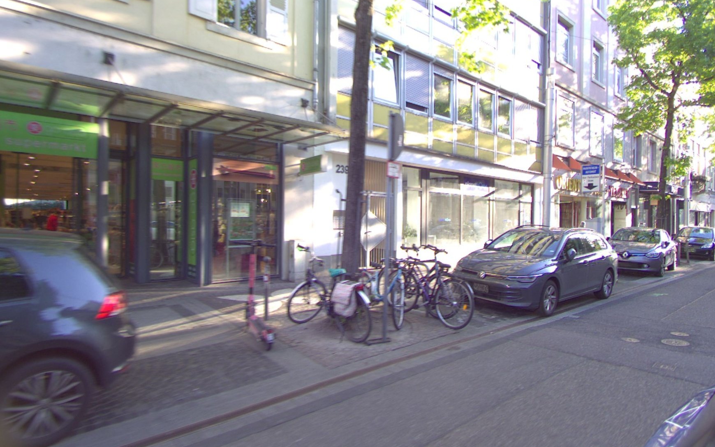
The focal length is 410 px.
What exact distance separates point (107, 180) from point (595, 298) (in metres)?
10.6

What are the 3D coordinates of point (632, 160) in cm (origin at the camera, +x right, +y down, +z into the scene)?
(1736, -384, 2612)

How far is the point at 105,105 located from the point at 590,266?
31.6 ft

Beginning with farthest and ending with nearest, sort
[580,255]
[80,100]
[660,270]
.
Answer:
[660,270], [580,255], [80,100]

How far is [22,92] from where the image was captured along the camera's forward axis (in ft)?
21.2

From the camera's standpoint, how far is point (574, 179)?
20.3 meters

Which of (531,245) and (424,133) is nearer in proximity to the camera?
(531,245)

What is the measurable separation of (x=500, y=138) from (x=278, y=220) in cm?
1015

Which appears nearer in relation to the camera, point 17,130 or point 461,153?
point 17,130

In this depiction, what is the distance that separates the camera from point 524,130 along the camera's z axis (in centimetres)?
1697

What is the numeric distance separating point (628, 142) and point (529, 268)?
2402 cm

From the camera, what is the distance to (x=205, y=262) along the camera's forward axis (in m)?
8.30

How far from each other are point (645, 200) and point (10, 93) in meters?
34.3

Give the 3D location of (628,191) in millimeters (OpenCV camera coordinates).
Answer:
(16686, -1925, 25474)

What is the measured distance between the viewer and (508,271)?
699 centimetres

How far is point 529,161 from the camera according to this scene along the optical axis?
56.4 ft

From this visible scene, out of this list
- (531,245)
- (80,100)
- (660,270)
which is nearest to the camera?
(80,100)

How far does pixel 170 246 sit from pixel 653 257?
13.4 meters

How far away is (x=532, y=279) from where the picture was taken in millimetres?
6874

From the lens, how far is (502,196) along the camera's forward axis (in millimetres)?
19606

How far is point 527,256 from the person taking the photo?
7.26 meters

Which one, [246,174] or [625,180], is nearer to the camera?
[246,174]

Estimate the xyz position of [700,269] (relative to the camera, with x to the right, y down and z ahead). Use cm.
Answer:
(1165, 152, 1411)
